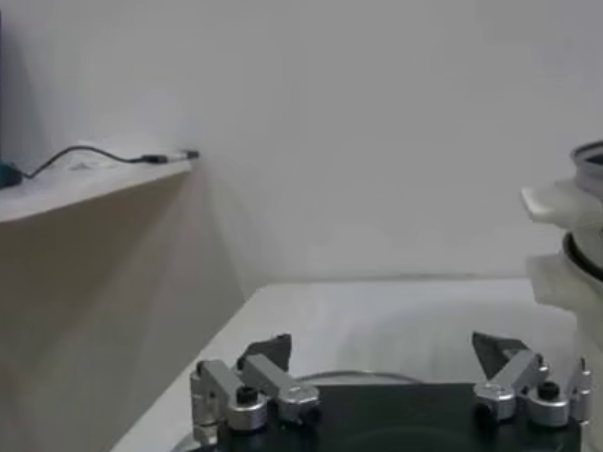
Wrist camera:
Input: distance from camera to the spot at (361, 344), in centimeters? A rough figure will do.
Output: It's roughly 52 centimeters from the lens.
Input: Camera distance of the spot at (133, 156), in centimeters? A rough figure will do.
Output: Depth: 77 centimeters.
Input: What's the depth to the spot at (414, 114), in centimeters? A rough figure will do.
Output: That's 63 centimeters.
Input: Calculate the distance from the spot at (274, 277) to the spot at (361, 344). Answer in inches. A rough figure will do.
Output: Roughly 10 inches.
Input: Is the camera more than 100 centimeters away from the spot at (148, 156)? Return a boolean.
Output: False
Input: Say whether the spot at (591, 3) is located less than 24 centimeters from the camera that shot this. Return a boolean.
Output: False
